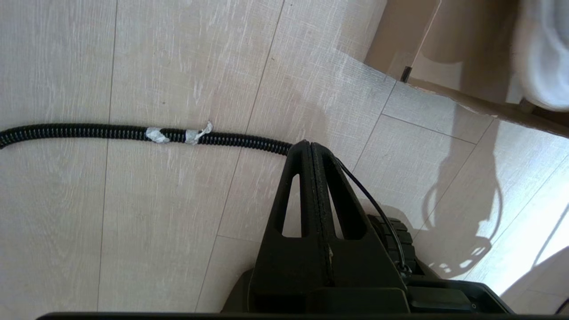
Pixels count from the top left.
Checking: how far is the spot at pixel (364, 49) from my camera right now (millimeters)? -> Maybe 403 mm.
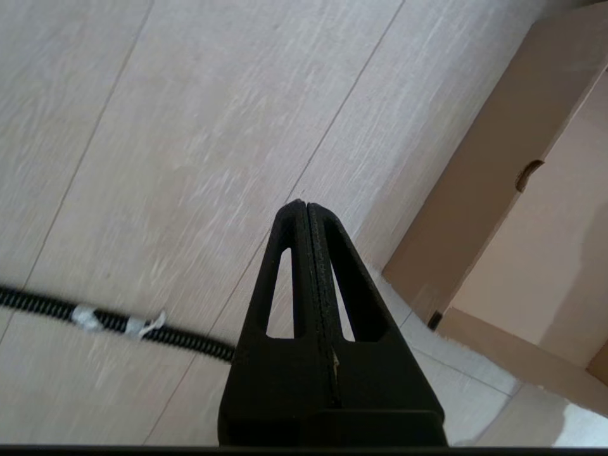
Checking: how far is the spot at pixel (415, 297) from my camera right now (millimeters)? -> Maybe 393 mm.
